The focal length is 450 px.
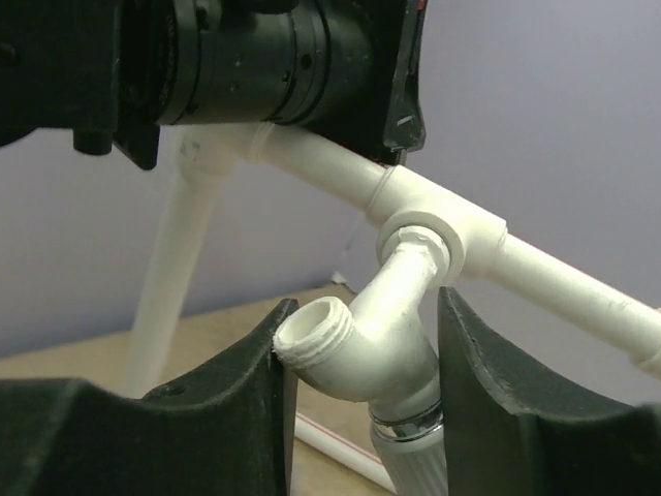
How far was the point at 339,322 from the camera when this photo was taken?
0.372ft

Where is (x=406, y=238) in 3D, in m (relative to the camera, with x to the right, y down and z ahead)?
(0.030, -0.004, 0.172)

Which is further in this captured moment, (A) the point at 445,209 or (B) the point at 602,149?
(B) the point at 602,149

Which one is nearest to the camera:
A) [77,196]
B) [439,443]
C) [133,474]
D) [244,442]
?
[133,474]

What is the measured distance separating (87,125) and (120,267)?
0.507m

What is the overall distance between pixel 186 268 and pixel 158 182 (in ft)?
0.991

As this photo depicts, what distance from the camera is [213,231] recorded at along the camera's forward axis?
650mm

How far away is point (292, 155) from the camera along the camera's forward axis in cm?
21.4

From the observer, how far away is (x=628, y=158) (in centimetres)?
55.2

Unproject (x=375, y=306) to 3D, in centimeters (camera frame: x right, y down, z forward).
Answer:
(1.3, 1.7, 13.1)

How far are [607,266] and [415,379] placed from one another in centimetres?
58.2

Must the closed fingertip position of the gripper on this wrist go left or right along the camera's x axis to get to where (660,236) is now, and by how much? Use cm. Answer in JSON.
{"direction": "right", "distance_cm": 41.1}

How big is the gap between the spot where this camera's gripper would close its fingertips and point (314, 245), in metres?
0.684

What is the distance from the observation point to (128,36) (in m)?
0.137

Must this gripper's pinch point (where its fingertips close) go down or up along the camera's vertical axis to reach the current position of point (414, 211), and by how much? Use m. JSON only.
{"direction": "up", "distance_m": 0.032}

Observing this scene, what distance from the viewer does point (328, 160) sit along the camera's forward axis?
0.688ft

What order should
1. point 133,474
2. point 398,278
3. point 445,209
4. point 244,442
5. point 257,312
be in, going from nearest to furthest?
point 133,474 → point 244,442 → point 398,278 → point 445,209 → point 257,312

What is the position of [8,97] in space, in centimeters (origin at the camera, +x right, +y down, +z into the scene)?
(-7.2, -3.4, 10.7)

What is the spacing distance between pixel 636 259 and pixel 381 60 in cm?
53.3

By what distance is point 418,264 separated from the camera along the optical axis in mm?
156

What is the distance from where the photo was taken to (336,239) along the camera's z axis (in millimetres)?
865

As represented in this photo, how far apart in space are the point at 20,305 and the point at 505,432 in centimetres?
59.4

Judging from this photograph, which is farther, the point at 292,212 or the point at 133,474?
the point at 292,212

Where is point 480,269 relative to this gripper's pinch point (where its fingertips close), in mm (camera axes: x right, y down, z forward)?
(55, -8, 49)

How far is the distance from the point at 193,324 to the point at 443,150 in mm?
475

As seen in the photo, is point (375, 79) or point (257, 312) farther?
point (257, 312)

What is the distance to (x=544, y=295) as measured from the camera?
0.197 m
